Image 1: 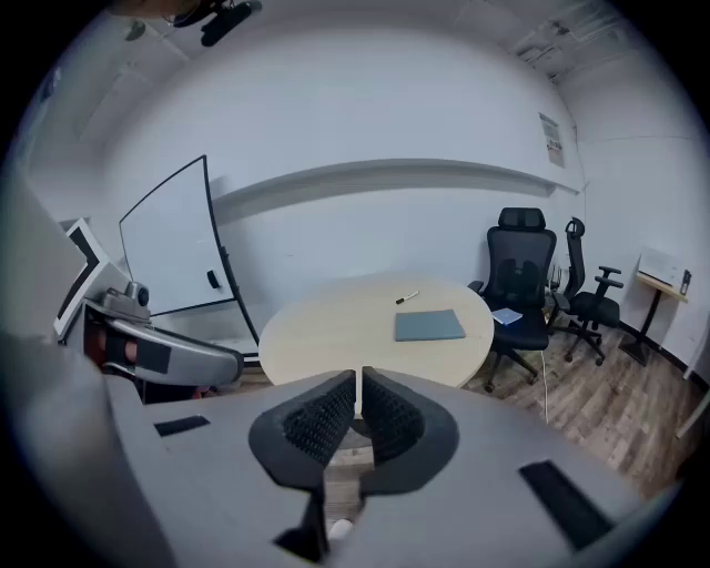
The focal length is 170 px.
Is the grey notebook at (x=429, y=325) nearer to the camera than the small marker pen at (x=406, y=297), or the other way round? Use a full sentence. Depth-wise, of the small marker pen at (x=406, y=297) and the grey notebook at (x=429, y=325), the nearer is the grey notebook.
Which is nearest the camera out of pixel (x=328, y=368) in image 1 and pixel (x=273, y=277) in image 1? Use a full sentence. Looking at pixel (x=328, y=368) in image 1 and pixel (x=273, y=277) in image 1, the camera sits closer to pixel (x=328, y=368) in image 1.
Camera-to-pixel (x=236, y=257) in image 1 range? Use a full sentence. Along the camera's viewing axis, pixel (x=236, y=257) in image 1 is 1164 mm out.
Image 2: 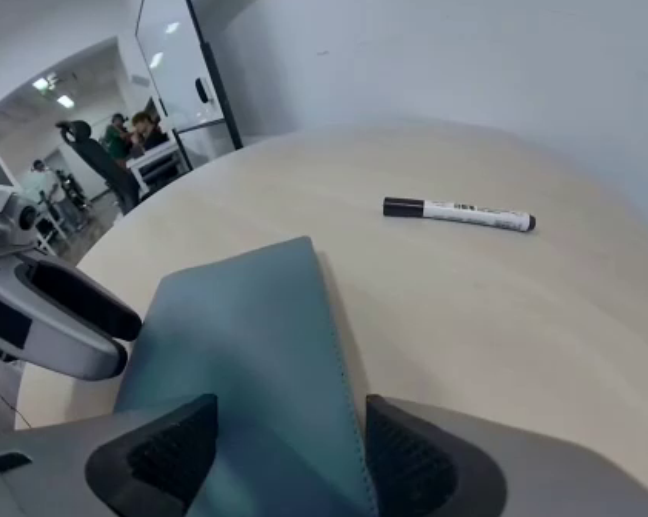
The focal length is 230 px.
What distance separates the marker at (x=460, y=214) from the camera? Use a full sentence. In this image, the depth of the marker at (x=460, y=214) is roughly 215 mm.
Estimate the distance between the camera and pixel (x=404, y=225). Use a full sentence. Looking through the camera, pixel (x=404, y=225) is about 230 mm away.
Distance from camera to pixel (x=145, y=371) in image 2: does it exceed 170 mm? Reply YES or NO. NO.
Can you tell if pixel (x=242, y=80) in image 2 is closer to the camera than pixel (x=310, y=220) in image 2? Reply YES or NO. NO.
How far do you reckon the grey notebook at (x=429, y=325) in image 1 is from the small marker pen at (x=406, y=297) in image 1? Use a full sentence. From the grey notebook at (x=429, y=325) in image 1 to the small marker pen at (x=406, y=297) in image 1 it is 253 mm.
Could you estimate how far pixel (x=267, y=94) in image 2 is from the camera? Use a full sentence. From where the picture was taken, pixel (x=267, y=94) in image 2 is about 1092 mm away.
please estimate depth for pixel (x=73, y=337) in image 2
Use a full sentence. The estimated depth of pixel (x=73, y=337) in image 2 from the camera is 70 mm.
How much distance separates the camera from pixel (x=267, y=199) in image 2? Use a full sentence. The distance between the camera and pixel (x=267, y=199) in image 2 comes out to 331 mm.
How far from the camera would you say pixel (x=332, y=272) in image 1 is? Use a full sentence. Pixel (x=332, y=272) in image 1 lies at roughly 1285 mm from the camera.
